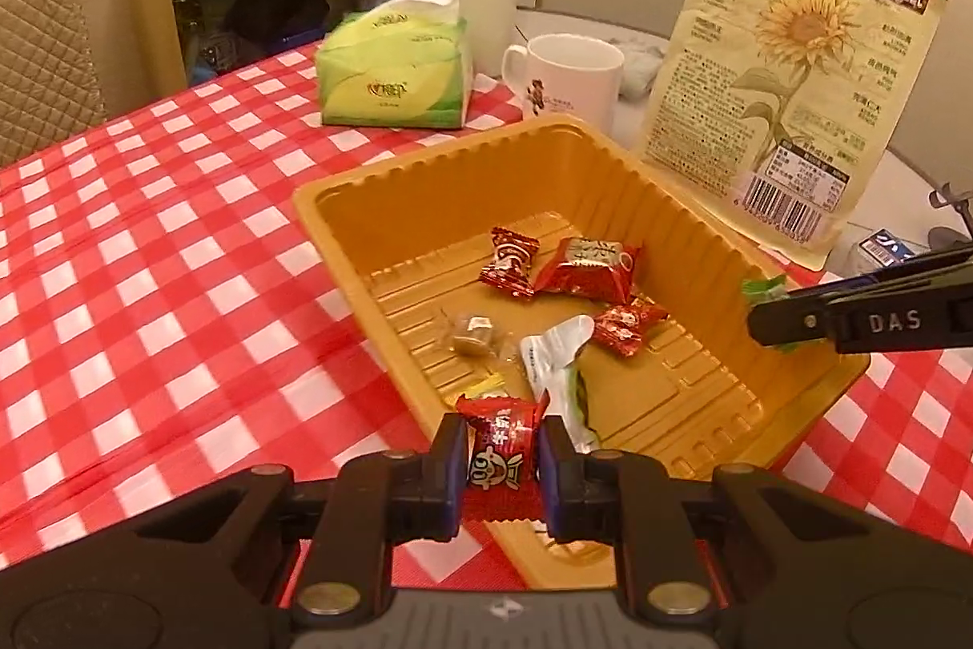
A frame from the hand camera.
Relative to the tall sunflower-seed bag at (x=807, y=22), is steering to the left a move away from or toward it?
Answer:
Away from.
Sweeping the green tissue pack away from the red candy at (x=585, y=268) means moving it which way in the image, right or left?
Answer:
Left.
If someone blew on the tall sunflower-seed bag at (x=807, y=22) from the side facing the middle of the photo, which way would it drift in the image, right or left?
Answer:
Right.
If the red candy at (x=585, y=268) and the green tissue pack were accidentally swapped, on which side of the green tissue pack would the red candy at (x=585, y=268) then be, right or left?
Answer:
Left.
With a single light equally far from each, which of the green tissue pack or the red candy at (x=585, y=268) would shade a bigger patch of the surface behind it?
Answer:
The green tissue pack.
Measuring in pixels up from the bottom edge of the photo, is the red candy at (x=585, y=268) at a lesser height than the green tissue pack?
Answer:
Yes.
